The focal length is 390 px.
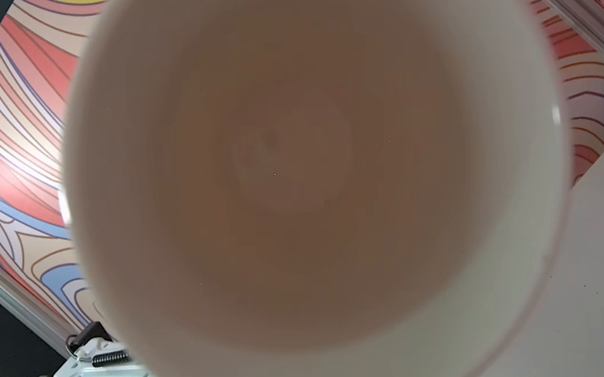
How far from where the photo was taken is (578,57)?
0.63m

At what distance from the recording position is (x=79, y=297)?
2.603ft

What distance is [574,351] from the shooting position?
1.510 feet

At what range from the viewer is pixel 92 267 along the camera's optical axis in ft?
0.23

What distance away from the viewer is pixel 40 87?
27.56 inches

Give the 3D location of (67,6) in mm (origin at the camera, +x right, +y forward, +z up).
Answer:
(-419, 663, 307)

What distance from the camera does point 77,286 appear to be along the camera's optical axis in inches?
31.03

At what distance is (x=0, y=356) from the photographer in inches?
32.50

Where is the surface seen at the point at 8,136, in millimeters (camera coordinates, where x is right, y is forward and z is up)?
(-551, 727, 97)

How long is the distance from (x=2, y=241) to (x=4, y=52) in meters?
0.34

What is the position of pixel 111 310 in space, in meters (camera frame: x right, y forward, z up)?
(-0.031, 0.067, -0.018)

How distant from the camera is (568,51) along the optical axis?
2.053ft

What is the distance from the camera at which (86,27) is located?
66.9cm
